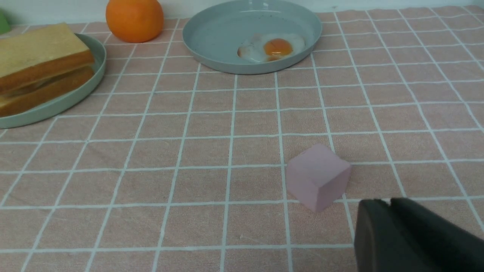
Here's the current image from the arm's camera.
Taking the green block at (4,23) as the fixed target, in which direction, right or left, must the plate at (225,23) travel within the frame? left
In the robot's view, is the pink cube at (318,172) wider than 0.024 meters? Yes.
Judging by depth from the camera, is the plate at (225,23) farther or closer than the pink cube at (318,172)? farther
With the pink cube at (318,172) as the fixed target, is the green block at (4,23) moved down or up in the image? down
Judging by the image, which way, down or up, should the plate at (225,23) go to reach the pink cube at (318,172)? down
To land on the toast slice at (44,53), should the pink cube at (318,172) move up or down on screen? up
